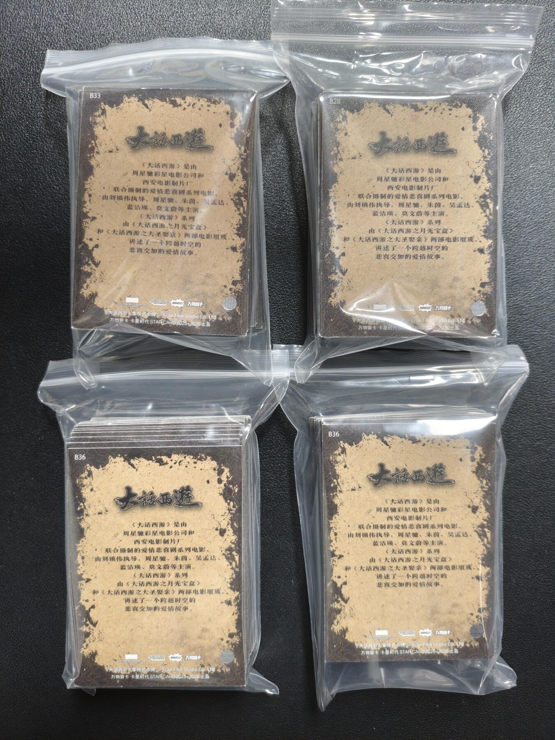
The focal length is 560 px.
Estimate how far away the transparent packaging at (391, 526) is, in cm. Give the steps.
Opposite edges: (404, 350), (404, 688)
Actual size ~ 12.8 cm
Size in pixels = 688 - 350 = 338 px
Distance from the camera = focal length * actual size / size in pixels = 560 * 12.8 / 338 = 21.2 cm
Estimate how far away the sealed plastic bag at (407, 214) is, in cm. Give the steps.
Opposite edges: (305, 0), (305, 381)
Actual size ~ 14.3 cm
Size in pixels = 381 - 0 = 381 px
Distance from the camera = focal length * actual size / size in pixels = 560 * 14.3 / 381 = 21.0 cm
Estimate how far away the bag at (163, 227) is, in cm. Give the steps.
Opposite edges: (163, 39), (163, 351)
Actual size ~ 11.7 cm
Size in pixels = 351 - 39 = 312 px
Distance from the camera = focal length * actual size / size in pixels = 560 * 11.7 / 312 = 21.0 cm
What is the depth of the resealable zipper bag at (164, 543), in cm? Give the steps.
Opposite edges: (162, 354), (162, 688)
Actual size ~ 12.6 cm
Size in pixels = 688 - 354 = 334 px
Distance from the camera = focal length * actual size / size in pixels = 560 * 12.6 / 334 = 21.1 cm
